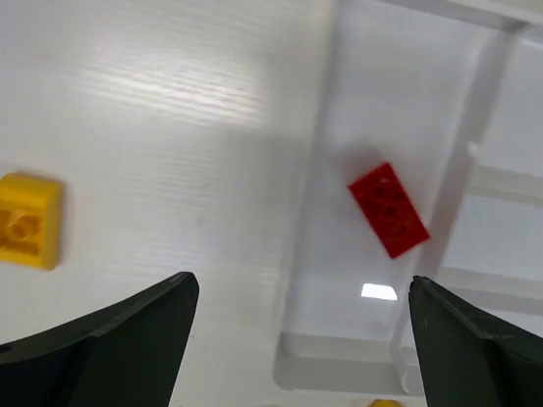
From the tips of the fingers, how far forward along the approach axis is the small yellow plastic brick seen at (29, 200)?
A) 4.2 cm B) 8.7 cm
Answer:
B
Exercise: find the lateral displacement from the fingertips to the red lego seen at (378, 191).
A) 4.7 cm to the left B) 4.7 cm to the right
Answer:
B
Does the small yellow plastic brick seen at (29, 200) appear on the right-hand side relative to the gripper?
A) Yes B) No
Answer:
B
In the approach direction, what's the distance between the fingertips and the red lego seen at (378, 191)?
A) 17.6 cm B) 30.1 cm C) 10.3 cm D) 51.3 cm
Answer:
C
